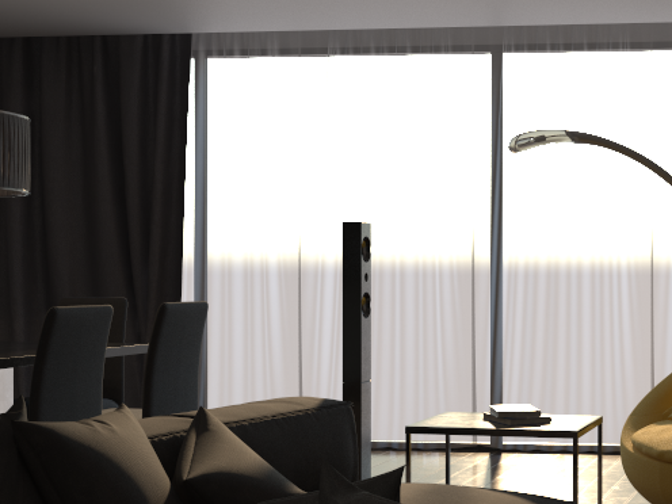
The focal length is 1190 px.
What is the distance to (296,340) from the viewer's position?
7.62 meters

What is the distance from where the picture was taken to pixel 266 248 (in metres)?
7.64

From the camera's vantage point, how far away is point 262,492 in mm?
3044

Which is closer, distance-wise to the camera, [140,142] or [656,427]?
[656,427]

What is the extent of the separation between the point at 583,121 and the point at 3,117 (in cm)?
341

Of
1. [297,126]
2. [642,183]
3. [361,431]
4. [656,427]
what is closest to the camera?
[361,431]

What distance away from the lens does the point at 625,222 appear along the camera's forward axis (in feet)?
23.1

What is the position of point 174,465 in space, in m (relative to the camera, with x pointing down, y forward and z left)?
(0.56, 3.24, 0.41)

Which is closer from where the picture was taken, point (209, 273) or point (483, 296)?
point (483, 296)

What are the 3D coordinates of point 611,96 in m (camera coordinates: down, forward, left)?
(-0.94, 7.04, -1.64)

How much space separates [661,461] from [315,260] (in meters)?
3.36

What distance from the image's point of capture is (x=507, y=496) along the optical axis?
3496 mm

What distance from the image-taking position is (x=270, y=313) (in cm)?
763

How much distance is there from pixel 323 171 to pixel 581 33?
1.82 meters

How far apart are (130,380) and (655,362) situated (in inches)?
128

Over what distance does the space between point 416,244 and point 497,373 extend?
94 centimetres

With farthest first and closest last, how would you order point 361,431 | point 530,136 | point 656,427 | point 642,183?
point 642,183
point 530,136
point 656,427
point 361,431

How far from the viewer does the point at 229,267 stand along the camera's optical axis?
771cm

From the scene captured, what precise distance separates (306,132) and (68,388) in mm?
3419

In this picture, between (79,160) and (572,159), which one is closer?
(572,159)

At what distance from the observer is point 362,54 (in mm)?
7491

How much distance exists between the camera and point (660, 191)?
6.94 metres

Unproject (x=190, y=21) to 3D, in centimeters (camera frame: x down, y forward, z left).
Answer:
(-129, 702, 79)
